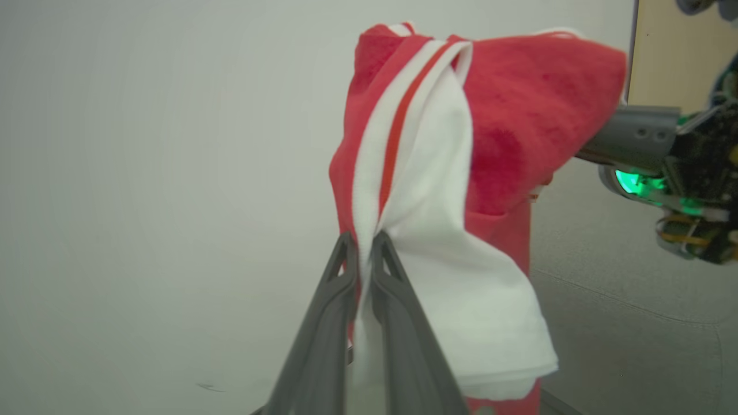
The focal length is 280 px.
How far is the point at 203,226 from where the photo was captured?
472mm

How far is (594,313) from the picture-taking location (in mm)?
381

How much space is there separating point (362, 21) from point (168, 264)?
55.7cm

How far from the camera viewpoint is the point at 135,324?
0.443 meters

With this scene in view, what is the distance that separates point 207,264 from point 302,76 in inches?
14.65

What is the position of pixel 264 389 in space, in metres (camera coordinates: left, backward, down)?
(0.217, -0.589, 0.398)

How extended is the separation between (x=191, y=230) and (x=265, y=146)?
0.185m

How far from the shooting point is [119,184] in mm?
396

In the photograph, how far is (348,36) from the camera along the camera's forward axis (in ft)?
1.747

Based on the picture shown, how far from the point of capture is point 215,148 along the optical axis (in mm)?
457

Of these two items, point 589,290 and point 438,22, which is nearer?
point 589,290

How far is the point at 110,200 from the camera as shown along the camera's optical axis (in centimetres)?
39.5

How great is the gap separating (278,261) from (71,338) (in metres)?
0.327

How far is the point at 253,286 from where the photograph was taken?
545 mm

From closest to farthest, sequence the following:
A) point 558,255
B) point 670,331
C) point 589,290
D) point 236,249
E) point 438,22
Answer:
point 670,331 < point 589,290 < point 558,255 < point 236,249 < point 438,22

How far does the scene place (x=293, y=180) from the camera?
54.2cm

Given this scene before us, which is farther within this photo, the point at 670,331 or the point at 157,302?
the point at 157,302

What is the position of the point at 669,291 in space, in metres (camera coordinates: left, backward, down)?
(-0.387, -0.342, 0.116)

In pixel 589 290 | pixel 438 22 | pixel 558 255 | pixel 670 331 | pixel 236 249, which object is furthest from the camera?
pixel 438 22

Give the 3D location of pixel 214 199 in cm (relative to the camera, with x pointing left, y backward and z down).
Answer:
(25.7, -47.2, -0.4)

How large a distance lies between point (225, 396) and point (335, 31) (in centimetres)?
74.8

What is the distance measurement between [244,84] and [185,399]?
583 mm

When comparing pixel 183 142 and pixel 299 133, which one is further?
pixel 299 133
